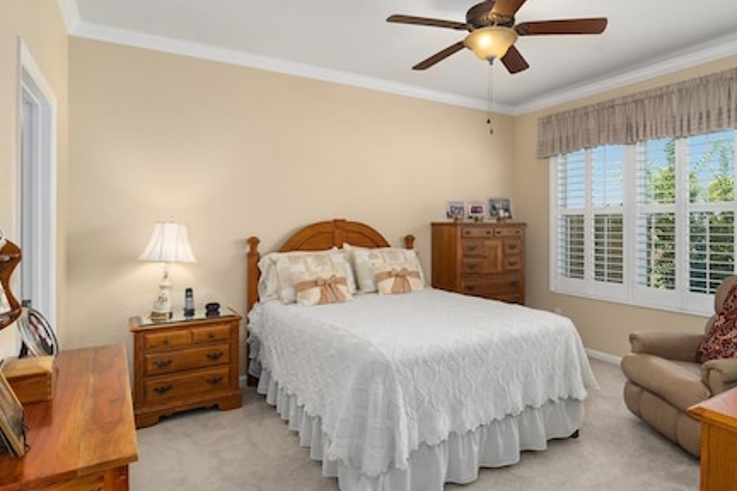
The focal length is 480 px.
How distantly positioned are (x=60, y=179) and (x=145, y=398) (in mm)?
1529

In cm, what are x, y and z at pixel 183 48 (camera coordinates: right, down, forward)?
(-142, -155, 388)

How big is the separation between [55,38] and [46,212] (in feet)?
3.41

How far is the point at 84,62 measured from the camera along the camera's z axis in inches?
142

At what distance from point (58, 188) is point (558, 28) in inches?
123

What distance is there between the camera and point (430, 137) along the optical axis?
5.01 metres

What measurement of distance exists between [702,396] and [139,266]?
386 centimetres

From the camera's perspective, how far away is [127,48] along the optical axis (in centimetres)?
372

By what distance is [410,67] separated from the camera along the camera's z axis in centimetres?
424

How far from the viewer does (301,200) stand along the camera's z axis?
4356 millimetres

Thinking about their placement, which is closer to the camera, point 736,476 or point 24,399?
point 736,476

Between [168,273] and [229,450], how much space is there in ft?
4.86

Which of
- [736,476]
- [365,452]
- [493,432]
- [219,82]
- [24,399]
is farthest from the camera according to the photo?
[219,82]

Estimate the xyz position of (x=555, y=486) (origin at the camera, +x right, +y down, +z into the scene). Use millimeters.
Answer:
(981, 1256, 2430)

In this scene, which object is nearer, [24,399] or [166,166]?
[24,399]

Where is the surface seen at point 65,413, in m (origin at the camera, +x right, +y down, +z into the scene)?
(-0.91, 0.51, 1.59)

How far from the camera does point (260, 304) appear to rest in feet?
13.0

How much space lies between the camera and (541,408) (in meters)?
2.79

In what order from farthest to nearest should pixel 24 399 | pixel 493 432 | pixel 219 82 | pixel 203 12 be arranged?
pixel 219 82 > pixel 203 12 > pixel 493 432 > pixel 24 399

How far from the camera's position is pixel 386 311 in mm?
3316

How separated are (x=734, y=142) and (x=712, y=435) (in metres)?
3.25

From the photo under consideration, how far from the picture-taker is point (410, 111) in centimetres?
488
